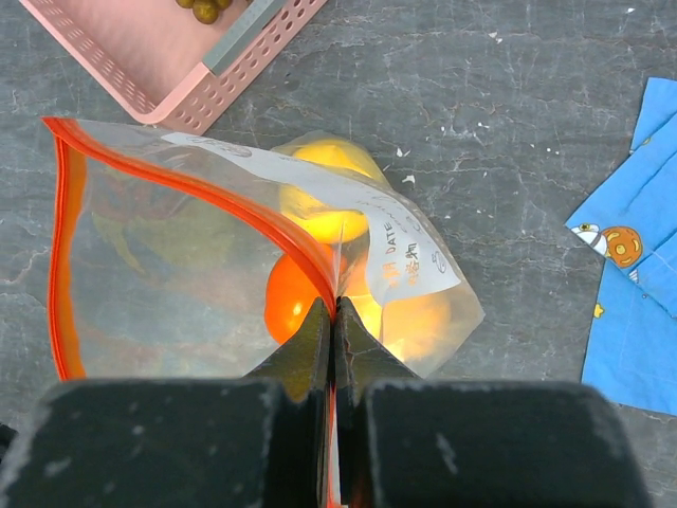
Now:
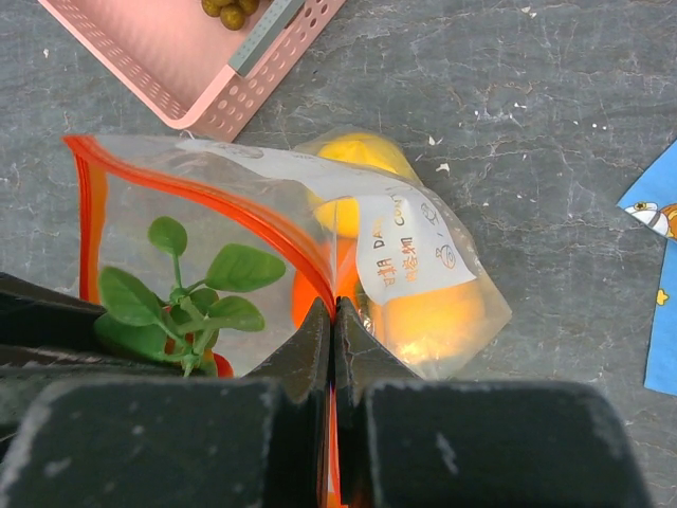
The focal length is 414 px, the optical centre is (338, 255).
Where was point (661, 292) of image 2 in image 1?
[598, 306]
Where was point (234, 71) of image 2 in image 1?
[208, 69]
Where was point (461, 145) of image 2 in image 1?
[427, 159]
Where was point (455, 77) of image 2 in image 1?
[424, 93]
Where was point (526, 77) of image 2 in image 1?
[490, 99]
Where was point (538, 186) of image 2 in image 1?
[496, 203]
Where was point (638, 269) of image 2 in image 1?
[579, 284]
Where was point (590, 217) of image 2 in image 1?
[541, 234]
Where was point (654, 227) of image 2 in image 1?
[595, 246]
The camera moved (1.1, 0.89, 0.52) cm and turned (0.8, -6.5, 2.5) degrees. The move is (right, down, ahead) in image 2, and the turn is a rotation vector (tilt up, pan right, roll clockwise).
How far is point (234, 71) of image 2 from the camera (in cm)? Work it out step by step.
Same point in image 1: (208, 69)
Lens distortion: small
With the camera's turn undone = (208, 69) rotated by (-0.8, 6.5, -2.5) degrees = (251, 86)
Shift in x = 251 − 234 = 17 px
Pixels from centre = 251 − 338 = -87 px
Depth = (focal length × move right − pixels from centre × move ahead) ÷ shift = (414 × 1.1 − (-87) × 0.52) ÷ 17 = (455.4 − (-45.24)) ÷ 17 = 500.64 ÷ 17 = 29.4 cm
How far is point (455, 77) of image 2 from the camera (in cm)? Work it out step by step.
Same point in image 1: (424, 93)
Lens distortion: small
With the camera's turn undone = (424, 93) rotated by (-0.8, 6.5, -2.5) degrees = (466, 90)
Shift in y = 90 − 77 = 13 px
Pixels from centre = 90 − 255 = -165 px
Depth = (focal length × move down − pixels from centre × move ahead) ÷ shift = (414 × 0.89 − (-165) × 0.52) ÷ 13 = (368.46 − (-85.8)) ÷ 13 = 454.26 ÷ 13 = 34.9 cm
